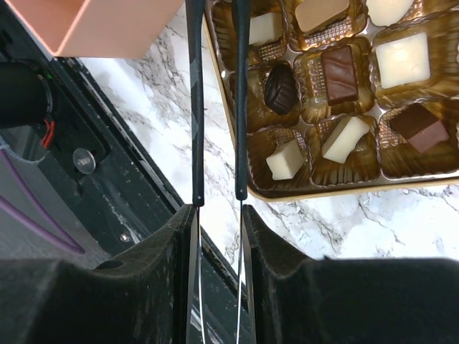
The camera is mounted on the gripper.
The tray at (383, 163) is positioned to the gripper's right.
Relative to the gripper, the chocolate at (419, 127) is on the right.
For the fingertips to be even with the chocolate at (419, 127), the arm must advance 5 centimetres.
Looking down the gripper's axis, the fingertips are behind the tray at (383, 163) by 4 centimetres.
